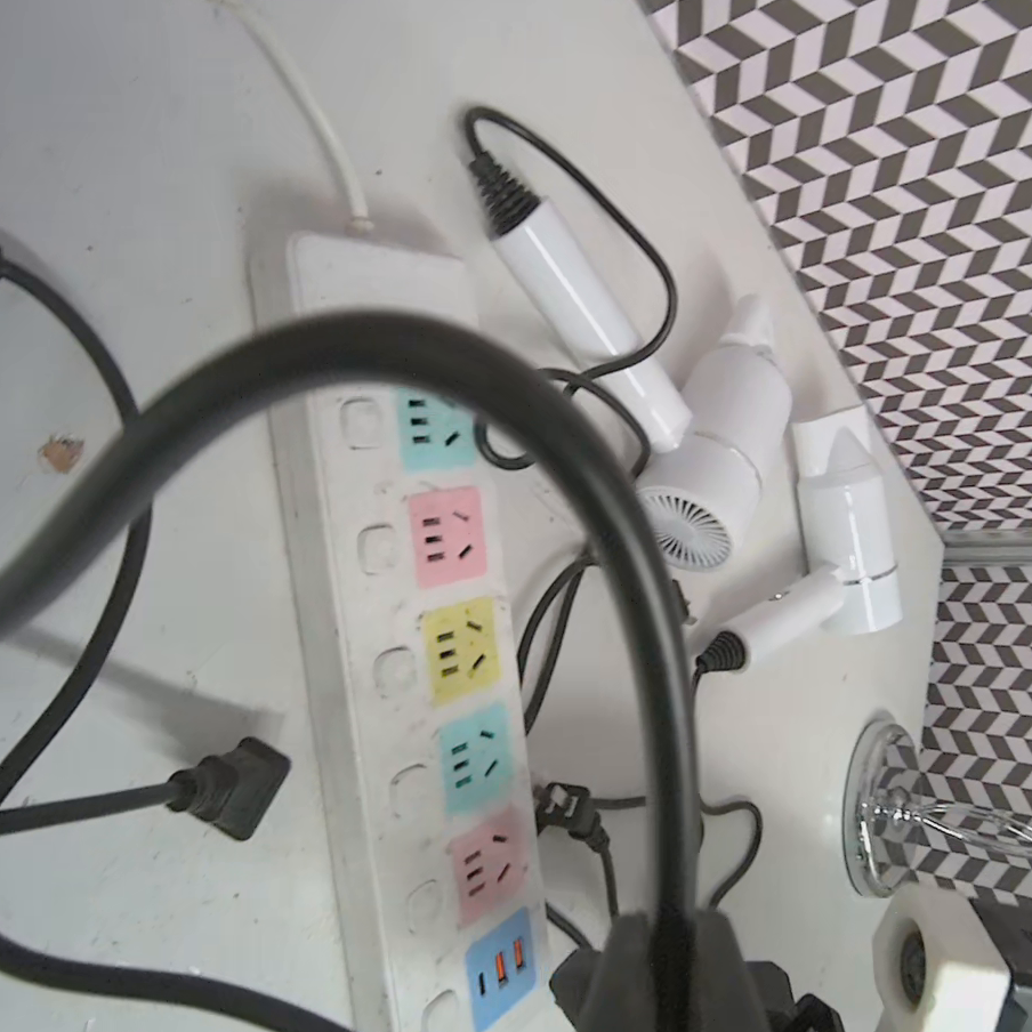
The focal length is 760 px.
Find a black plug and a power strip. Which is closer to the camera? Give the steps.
Black plug: pixel (232, 785), depth ~ 24.2 cm
Power strip: pixel (392, 515), depth ~ 29.1 cm
Depths: 24.2 < 29.1
Closer: black plug
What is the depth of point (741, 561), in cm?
55.6
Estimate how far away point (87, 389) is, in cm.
23.8
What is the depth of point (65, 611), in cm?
23.1
